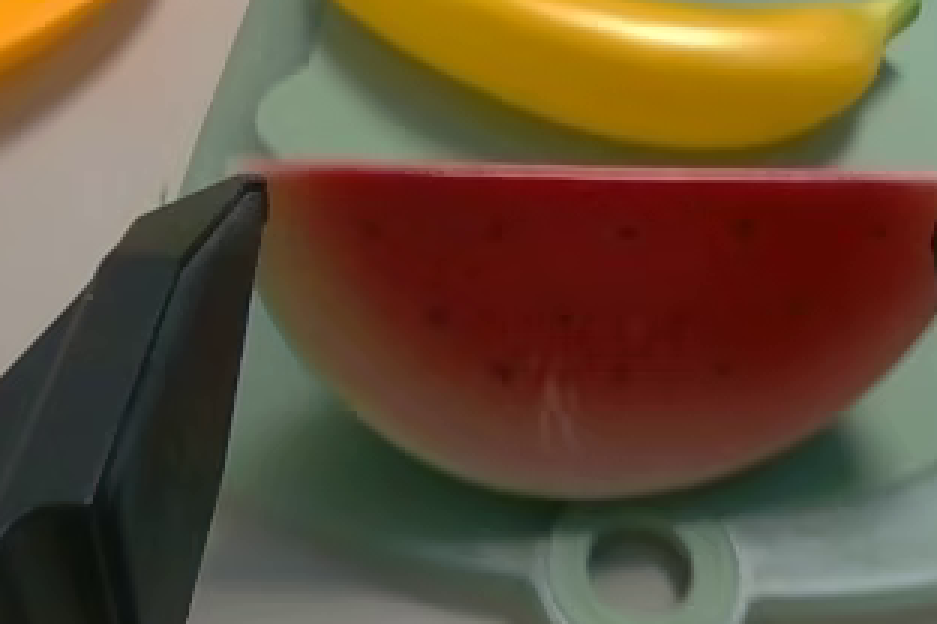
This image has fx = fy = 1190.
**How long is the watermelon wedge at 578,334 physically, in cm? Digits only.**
11.1

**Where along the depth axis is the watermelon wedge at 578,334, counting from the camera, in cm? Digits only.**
19.8

